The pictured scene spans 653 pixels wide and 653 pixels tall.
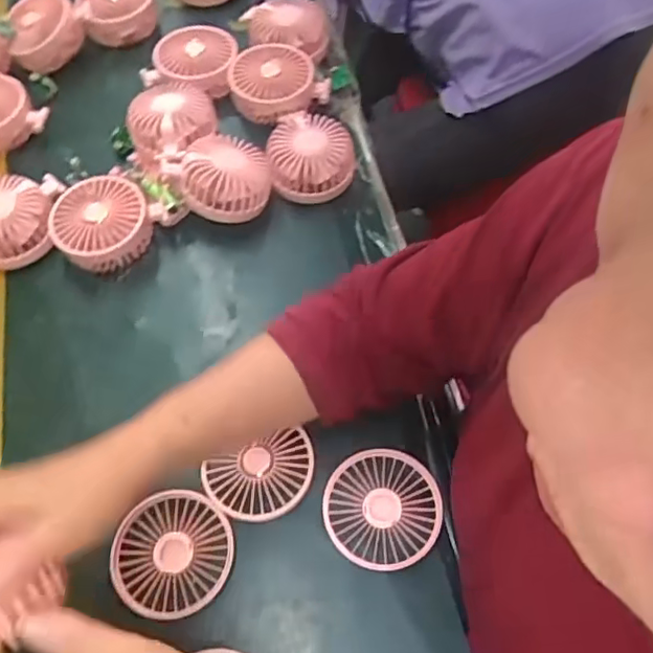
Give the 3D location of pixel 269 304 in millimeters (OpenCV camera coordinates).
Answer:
(-51, -20, 566)

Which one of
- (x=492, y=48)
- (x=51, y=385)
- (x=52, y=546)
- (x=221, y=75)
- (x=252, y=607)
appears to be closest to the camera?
(x=52, y=546)

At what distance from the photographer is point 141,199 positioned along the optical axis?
57.8cm

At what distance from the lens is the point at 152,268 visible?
0.593 metres

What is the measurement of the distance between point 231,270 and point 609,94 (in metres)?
0.530

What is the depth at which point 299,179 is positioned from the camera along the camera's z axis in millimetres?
609

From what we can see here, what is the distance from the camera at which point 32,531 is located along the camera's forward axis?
32.9 centimetres

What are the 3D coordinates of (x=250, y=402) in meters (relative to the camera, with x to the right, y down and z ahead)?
(-0.051, 0.051, 0.418)

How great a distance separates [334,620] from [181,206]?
37.8cm

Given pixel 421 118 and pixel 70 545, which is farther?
pixel 421 118

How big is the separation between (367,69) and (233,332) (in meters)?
0.640

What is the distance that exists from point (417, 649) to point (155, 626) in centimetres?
18.3

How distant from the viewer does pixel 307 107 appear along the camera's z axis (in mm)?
653

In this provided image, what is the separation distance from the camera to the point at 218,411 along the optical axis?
0.405m

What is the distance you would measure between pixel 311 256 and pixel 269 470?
0.207m

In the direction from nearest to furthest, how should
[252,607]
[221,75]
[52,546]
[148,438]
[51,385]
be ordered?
[52,546] < [148,438] < [252,607] < [51,385] < [221,75]

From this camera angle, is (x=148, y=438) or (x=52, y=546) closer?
(x=52, y=546)

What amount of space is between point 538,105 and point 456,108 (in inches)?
3.91

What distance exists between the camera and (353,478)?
0.489 meters

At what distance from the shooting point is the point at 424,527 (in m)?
0.472

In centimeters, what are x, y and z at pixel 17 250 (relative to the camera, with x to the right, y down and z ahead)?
(-28.1, -6.9, 57.1)

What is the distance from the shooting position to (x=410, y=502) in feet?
1.581

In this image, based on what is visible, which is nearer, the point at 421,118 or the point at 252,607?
the point at 252,607
